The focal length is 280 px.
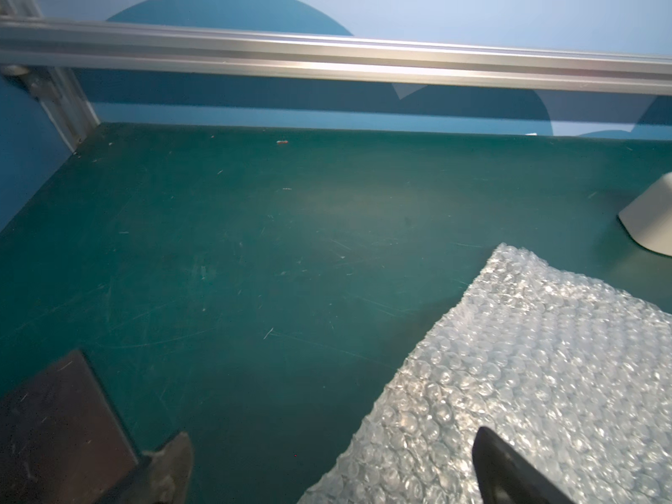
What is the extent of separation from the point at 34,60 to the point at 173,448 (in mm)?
389

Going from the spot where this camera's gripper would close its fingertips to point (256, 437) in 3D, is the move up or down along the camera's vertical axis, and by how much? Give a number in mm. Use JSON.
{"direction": "down", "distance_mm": 38}

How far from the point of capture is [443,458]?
13.7 cm

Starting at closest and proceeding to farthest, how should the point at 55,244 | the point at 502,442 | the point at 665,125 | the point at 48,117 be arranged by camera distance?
1. the point at 502,442
2. the point at 55,244
3. the point at 48,117
4. the point at 665,125

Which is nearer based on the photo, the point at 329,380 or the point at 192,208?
the point at 329,380

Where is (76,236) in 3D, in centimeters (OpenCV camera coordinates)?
(-20.8, -1.2, 22.4)

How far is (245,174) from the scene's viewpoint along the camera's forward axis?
0.918ft

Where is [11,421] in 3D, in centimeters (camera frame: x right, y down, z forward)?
(-17.1, 8.3, 14.5)

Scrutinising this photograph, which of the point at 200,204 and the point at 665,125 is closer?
the point at 200,204

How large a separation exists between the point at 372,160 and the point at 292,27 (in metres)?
0.165

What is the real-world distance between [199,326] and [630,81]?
1.672 ft

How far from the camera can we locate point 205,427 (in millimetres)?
146

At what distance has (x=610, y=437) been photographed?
0.484 ft

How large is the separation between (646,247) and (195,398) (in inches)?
14.47

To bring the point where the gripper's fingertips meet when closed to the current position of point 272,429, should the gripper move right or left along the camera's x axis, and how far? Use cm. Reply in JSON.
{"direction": "left", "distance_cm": 3.3}

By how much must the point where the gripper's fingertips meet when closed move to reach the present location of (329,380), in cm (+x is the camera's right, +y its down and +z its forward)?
(-0.3, 1.8, 7.0)

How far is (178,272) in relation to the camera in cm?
20.6

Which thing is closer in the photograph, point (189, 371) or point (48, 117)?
point (189, 371)

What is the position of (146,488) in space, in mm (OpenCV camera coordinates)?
(-46, 54, 67)

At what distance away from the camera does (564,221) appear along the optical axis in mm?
262

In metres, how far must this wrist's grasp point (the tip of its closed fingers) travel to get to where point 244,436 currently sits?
0.078

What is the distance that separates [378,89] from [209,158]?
22.2cm

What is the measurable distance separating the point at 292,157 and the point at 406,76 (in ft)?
0.489

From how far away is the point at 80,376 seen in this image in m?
0.158

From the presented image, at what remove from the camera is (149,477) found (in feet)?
0.225

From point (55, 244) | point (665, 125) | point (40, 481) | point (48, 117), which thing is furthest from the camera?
point (665, 125)

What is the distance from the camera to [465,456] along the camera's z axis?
0.137 m
